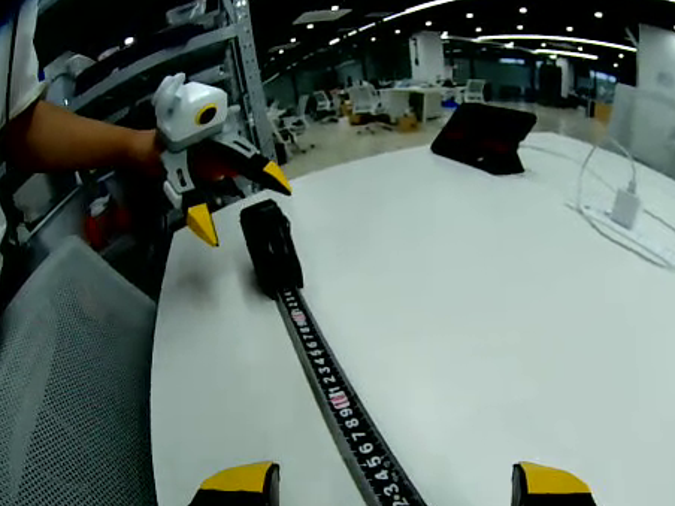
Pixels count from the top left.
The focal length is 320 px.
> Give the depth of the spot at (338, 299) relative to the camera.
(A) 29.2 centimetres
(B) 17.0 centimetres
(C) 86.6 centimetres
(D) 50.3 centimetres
A
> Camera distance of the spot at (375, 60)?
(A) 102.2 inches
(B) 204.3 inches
B
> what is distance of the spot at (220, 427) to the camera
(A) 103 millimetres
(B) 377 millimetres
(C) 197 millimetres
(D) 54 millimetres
C
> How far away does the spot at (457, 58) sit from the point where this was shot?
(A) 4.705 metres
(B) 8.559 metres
A
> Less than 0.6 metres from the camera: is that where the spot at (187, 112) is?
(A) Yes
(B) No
A
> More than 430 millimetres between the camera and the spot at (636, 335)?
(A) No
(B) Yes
A
